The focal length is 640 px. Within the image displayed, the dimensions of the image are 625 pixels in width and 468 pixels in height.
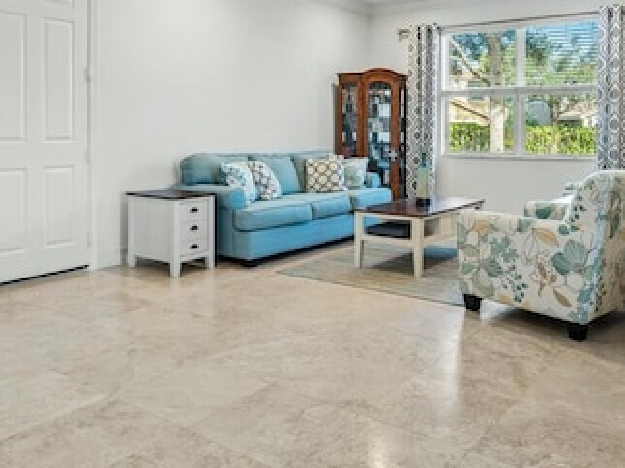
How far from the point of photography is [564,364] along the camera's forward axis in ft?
9.76

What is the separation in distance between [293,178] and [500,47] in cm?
276

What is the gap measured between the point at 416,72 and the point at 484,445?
5531mm

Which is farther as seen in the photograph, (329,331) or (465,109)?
(465,109)

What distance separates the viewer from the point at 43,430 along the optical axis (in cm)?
241

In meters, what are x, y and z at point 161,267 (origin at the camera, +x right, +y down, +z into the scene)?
(-1.17, 0.25, 5.12)

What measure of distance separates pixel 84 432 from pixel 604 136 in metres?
5.36

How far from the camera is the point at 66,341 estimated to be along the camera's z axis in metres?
3.36

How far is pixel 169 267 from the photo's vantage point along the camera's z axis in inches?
202

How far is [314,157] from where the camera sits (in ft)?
21.1

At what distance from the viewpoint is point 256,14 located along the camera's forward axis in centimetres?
615

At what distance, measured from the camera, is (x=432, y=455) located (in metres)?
2.17

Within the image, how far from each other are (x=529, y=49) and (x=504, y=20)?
0.42 m

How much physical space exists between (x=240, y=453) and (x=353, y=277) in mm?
2595

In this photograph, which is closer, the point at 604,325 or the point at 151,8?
the point at 604,325

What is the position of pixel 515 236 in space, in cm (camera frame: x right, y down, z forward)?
(110, 1, 343)

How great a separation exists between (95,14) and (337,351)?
3.18m

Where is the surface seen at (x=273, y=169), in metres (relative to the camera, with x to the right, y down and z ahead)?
(-0.36, -0.63, 6.06)

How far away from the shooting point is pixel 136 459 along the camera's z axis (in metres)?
2.19

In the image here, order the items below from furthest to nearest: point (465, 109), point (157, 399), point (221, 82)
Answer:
point (465, 109)
point (221, 82)
point (157, 399)

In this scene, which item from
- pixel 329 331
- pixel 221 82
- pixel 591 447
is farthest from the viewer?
pixel 221 82

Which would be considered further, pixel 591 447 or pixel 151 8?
pixel 151 8

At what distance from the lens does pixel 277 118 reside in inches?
259
